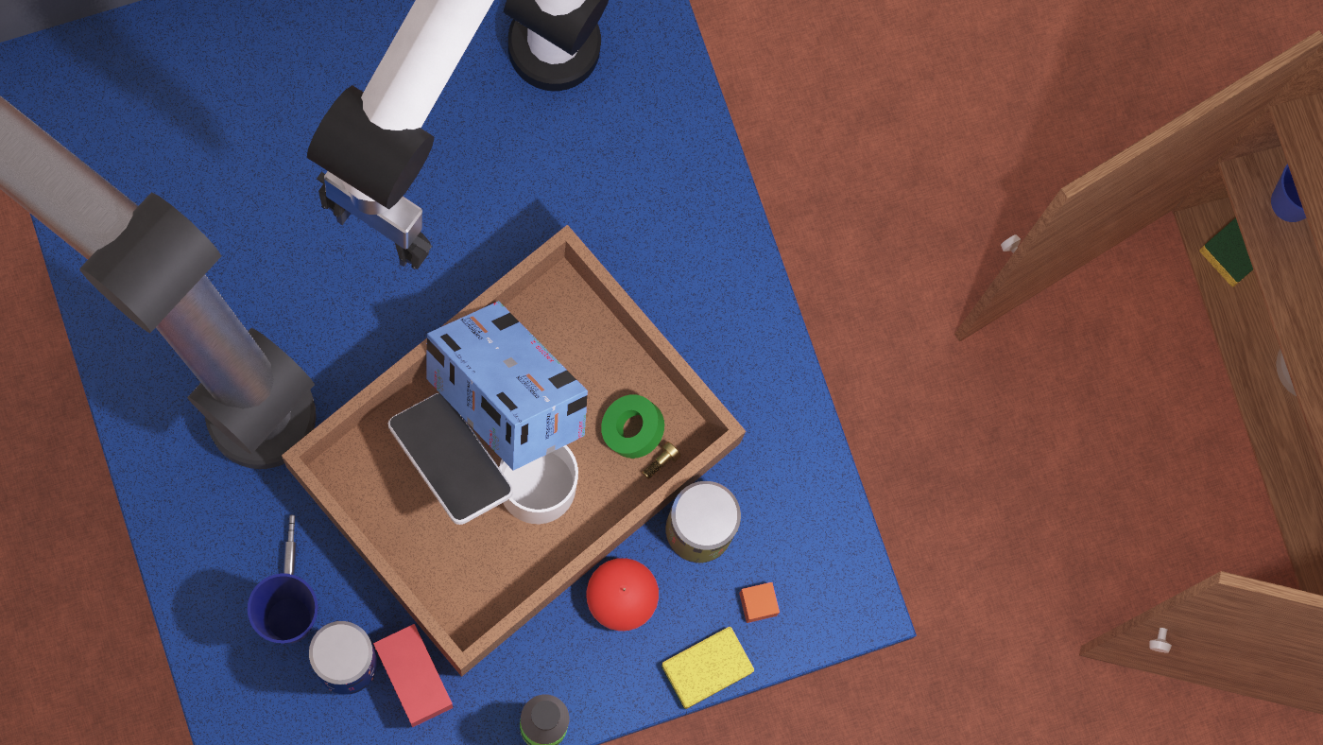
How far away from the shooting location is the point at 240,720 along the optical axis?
2999 millimetres

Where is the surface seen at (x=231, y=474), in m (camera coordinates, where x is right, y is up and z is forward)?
(-0.470, -0.111, 3.053)

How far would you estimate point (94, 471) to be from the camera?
3860 millimetres

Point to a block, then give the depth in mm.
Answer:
(413, 675), 2971 mm

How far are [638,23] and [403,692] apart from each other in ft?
2.658

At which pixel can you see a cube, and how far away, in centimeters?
(759, 602), 302.4 centimeters

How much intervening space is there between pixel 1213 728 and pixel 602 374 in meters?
1.244

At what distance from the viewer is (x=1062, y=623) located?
3.896m

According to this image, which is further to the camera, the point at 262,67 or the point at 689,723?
the point at 689,723

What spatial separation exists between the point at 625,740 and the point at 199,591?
95.8 centimetres

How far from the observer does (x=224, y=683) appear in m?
3.006

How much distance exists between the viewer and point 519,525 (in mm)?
3057

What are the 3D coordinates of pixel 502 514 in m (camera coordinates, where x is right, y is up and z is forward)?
(-0.175, -0.156, 3.059)

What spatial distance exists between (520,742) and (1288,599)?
87.9 centimetres

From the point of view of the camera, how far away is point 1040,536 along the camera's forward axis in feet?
12.861

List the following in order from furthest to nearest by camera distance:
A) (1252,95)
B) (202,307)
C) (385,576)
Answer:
(1252,95) → (385,576) → (202,307)

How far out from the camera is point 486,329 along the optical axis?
3002 mm

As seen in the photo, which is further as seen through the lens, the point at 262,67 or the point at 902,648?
the point at 902,648

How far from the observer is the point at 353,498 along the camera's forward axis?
10.015 feet
